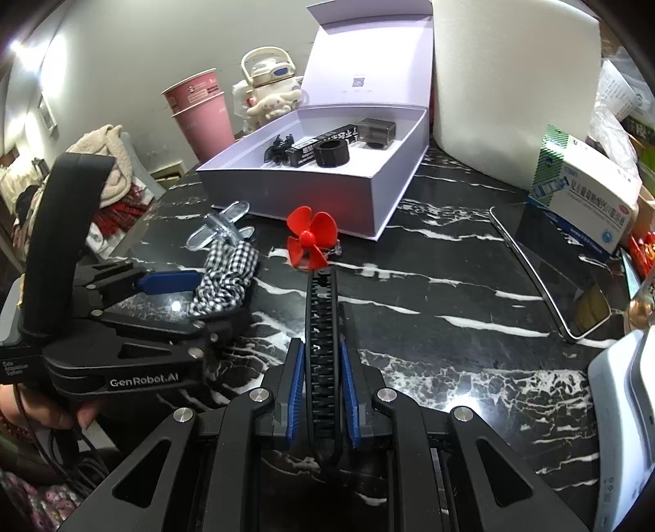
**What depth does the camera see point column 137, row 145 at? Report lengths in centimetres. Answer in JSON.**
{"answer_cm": 83.1}

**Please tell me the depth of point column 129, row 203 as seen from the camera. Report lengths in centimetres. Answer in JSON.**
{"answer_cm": 71.6}

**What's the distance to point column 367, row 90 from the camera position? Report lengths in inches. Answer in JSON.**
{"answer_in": 11.6}

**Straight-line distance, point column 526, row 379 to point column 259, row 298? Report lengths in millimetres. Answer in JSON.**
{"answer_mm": 195}

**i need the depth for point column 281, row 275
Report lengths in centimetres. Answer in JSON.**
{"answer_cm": 19.9}

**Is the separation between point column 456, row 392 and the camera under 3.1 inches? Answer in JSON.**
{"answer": false}

